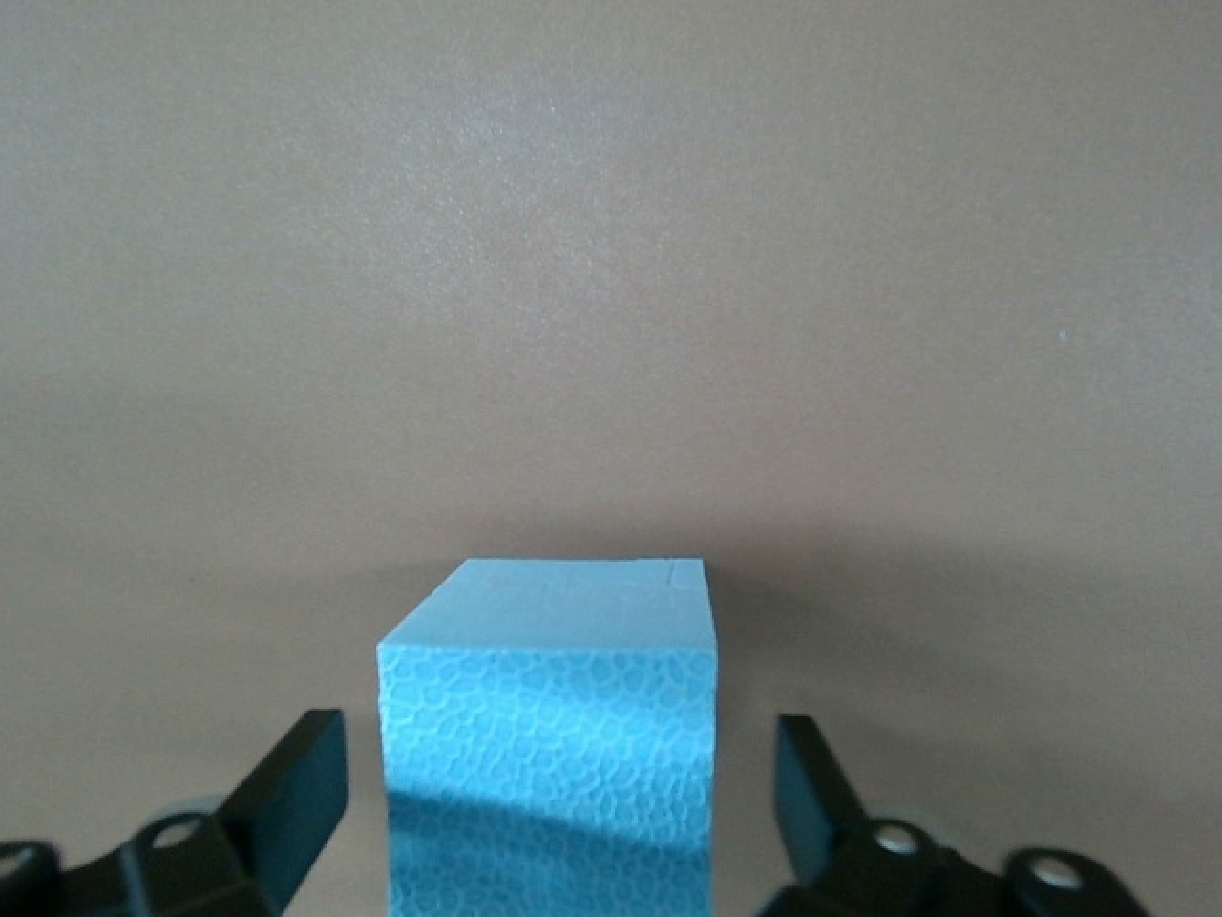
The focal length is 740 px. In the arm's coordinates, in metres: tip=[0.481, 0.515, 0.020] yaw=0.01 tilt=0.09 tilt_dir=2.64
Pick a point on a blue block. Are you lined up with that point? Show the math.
Blue block: pixel (550, 711)
Going straight down, the gripper lands at: (567, 730)
Error right in the picture ≈ 0.003 m
Error up in the picture ≈ 0.022 m
Picture right, in the arm's axes = (cos(yaw), sin(yaw)) = (cos(0.01), sin(0.01)) = (1.000, 0.010)
Picture up, in the arm's axes = (-sin(yaw), cos(yaw)) = (-0.010, 1.000)
Move = error right × picture right + error up × picture up = 0.003 × (1.000, 0.010) + 0.022 × (-0.010, 1.000) = (0.003, 0.022) m
Goal = tip + move = (0.481, 0.515) + (0.003, 0.022) = (0.484, 0.537) m
Distance to move = √(0.003² + 0.022²) = 0.022 m
Lined up (within 0.02 m)? 0.022 ≥ 0.02, so no
